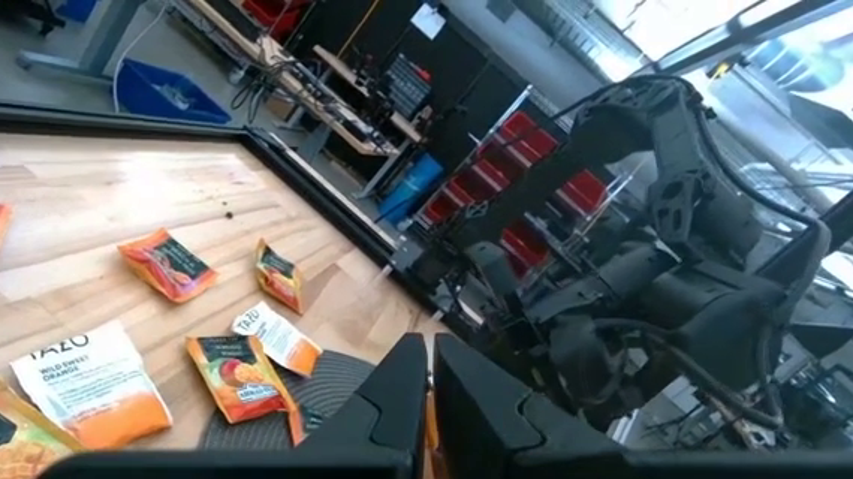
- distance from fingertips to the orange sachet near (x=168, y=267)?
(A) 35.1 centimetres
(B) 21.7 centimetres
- A
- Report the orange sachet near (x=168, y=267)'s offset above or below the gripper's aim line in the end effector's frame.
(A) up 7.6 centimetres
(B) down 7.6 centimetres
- B
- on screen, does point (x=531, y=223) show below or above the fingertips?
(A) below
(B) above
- B
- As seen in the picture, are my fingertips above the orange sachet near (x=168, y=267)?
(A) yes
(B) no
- B
